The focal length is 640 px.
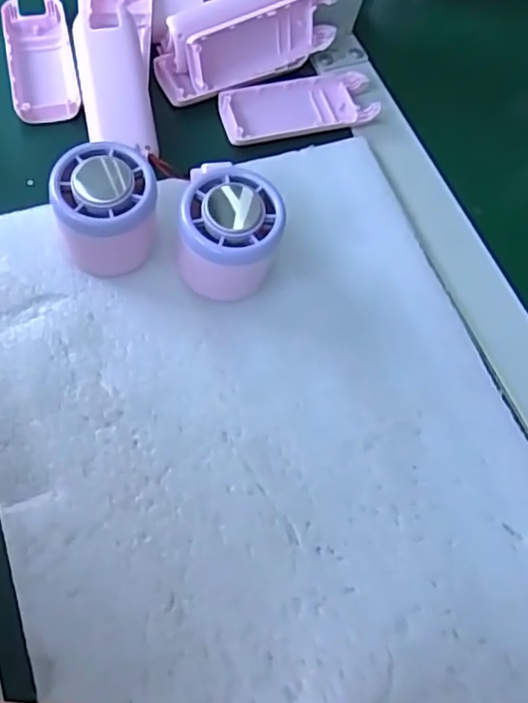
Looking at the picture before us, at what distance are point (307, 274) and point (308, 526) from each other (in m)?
0.14

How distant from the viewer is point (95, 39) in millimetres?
396

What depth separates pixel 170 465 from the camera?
32.6 cm

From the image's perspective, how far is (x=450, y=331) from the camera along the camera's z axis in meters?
0.38

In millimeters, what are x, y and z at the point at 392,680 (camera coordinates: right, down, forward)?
(56, 149, 305)

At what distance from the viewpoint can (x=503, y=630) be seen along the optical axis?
0.32 m

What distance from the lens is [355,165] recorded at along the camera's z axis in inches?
16.24

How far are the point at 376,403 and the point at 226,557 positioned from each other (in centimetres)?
11.4

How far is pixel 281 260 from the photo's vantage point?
0.38 m

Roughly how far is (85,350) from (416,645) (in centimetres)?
21.7

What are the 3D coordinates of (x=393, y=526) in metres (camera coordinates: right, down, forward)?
(0.063, 0.087, 0.335)

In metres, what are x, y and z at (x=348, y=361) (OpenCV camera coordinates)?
(0.045, 0.005, 0.361)

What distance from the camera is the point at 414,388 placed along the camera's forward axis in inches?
14.28

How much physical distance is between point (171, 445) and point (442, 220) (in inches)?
9.09

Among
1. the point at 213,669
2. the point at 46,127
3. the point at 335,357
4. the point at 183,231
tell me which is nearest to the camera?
the point at 213,669

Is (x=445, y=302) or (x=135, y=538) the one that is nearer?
(x=135, y=538)

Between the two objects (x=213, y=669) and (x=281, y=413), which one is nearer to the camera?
(x=213, y=669)

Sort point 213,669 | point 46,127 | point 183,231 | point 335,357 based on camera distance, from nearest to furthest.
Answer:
point 213,669 → point 183,231 → point 335,357 → point 46,127

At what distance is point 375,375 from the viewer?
360mm

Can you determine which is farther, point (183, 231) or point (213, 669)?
point (183, 231)

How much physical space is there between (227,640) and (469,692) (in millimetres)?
112

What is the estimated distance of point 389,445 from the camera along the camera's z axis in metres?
0.35

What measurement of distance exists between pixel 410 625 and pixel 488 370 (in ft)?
0.48
